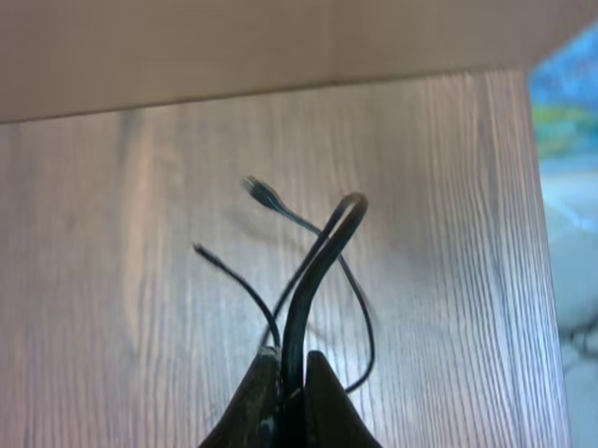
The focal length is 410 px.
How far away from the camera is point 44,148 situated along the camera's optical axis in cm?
43.1

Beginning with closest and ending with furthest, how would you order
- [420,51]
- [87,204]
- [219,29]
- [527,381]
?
1. [219,29]
2. [420,51]
3. [527,381]
4. [87,204]

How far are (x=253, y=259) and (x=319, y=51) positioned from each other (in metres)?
0.205

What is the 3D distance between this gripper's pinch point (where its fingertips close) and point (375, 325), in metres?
0.320

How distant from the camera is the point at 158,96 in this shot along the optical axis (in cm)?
40.3

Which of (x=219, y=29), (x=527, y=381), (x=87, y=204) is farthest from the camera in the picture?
(x=87, y=204)

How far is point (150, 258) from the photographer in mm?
417

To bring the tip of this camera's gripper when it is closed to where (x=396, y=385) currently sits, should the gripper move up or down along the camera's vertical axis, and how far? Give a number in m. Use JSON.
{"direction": "down", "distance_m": 0.124}

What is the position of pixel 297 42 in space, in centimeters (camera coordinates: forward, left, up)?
(33.2, 0.1, 15.0)

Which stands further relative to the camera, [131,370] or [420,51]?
[131,370]

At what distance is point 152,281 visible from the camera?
0.416m

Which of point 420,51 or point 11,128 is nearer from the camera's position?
point 420,51

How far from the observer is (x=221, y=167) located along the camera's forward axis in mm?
417

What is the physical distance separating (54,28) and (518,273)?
44.0 centimetres

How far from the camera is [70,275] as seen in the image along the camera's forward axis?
1.383ft

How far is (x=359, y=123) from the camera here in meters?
0.410

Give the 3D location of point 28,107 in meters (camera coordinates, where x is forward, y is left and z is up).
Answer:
(0.407, 0.274, 0.118)

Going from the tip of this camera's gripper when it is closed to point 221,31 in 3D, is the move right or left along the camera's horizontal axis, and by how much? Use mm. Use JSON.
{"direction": "left", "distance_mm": 59}

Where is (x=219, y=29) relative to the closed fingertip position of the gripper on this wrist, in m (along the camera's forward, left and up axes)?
(0.209, 0.060, 0.182)

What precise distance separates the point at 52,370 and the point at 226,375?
0.599ft

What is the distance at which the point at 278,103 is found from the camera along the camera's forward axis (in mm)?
416

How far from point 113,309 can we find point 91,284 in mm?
35

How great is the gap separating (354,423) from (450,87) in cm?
41.0

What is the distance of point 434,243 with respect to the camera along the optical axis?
0.400m

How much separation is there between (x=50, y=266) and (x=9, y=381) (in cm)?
12.6

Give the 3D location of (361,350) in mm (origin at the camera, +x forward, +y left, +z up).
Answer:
(399, -62, -125)

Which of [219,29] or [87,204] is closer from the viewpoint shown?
[219,29]
